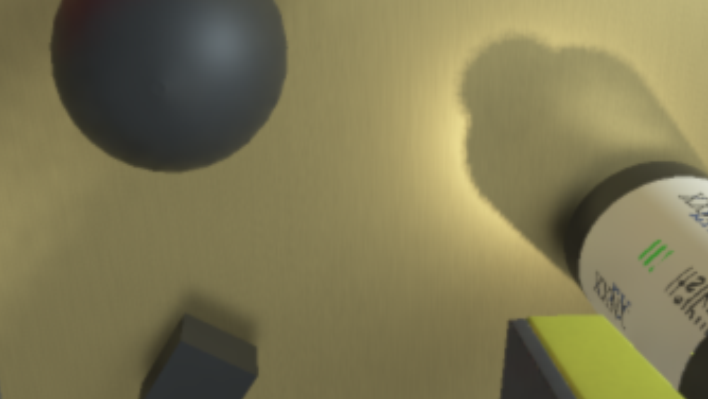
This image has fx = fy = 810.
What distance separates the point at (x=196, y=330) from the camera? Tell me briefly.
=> Seen from the camera, the point at (x=196, y=330) lies at a depth of 29.2 centimetres.
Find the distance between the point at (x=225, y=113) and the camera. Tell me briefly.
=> The point at (x=225, y=113) is at a depth of 20.5 centimetres.
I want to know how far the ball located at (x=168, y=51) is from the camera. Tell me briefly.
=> The camera is separated from the ball located at (x=168, y=51) by 19.3 centimetres.
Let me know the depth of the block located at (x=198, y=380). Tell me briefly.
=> The camera sees the block located at (x=198, y=380) at a depth of 28.9 centimetres.
